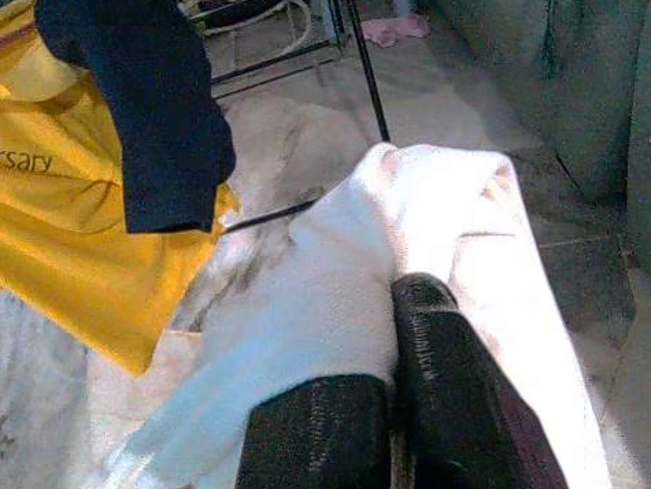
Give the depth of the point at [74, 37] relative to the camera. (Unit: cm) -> roughly 55.0 cm
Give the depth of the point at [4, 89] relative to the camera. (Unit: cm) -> roughly 58.0 cm
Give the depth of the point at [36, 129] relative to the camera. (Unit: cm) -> roughly 63.3 cm
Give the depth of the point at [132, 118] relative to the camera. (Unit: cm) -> roughly 58.7 cm
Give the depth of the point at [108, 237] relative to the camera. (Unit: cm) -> roughly 74.8 cm
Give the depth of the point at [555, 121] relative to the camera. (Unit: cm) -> roughly 103.3 cm
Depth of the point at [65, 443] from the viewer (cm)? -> roughly 101.6 cm
